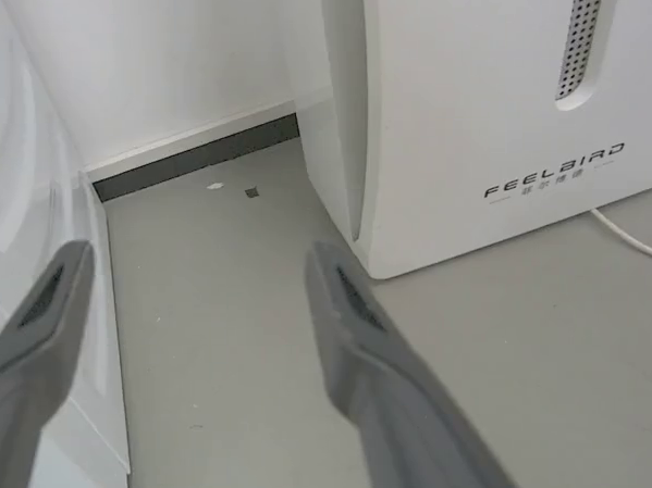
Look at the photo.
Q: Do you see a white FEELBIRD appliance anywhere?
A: Yes
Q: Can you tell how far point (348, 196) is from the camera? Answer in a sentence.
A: From where the picture was taken, point (348, 196) is about 569 mm away.
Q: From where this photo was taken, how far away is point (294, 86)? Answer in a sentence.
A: The distance between the lens and point (294, 86) is 615 mm.
